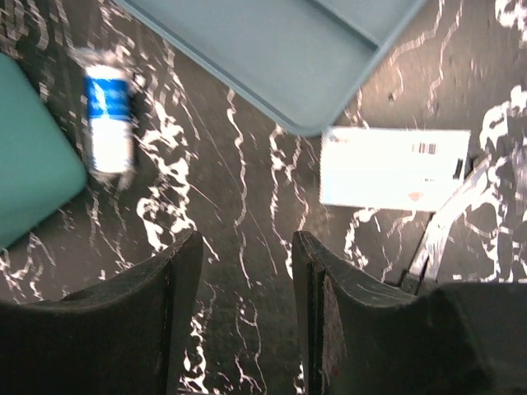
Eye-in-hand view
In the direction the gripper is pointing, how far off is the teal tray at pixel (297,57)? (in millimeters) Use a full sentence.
Projected onto the approach axis, the distance from the fingertips to the teal tray at pixel (297,57) comes to 150 millimeters.
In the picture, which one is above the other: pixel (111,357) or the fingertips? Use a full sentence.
The fingertips appear above pixel (111,357) in the picture.
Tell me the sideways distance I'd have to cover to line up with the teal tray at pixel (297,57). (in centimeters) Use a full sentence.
The off-center distance of the teal tray at pixel (297,57) from the gripper centerline is 3.5 centimeters to the right.
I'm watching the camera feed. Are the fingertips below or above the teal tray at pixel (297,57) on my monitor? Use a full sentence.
In the image, the fingertips are below the teal tray at pixel (297,57).
